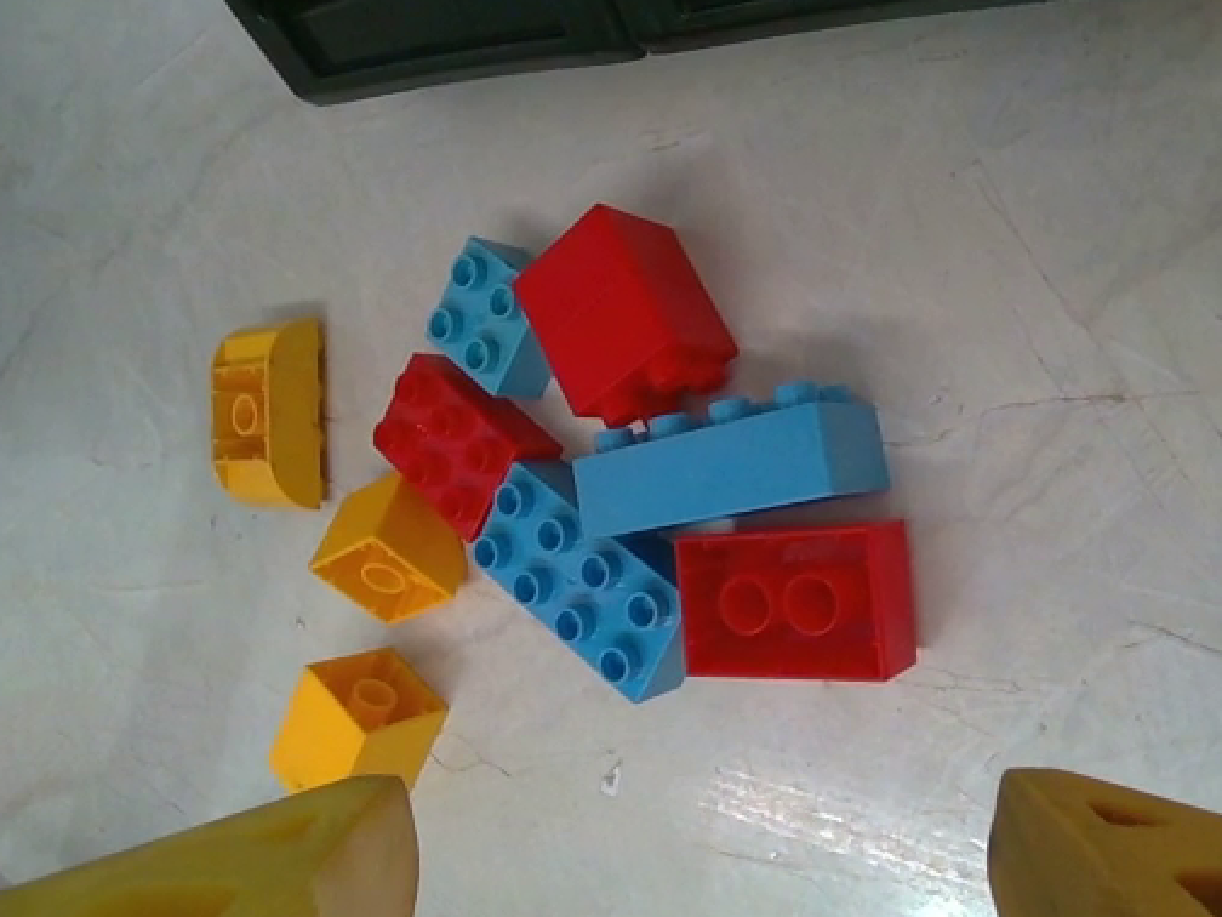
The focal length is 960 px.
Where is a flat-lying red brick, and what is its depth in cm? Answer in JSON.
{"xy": [798, 600], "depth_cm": 20.3}
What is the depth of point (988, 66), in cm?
20.0
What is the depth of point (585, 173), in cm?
25.7
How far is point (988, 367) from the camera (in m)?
0.201
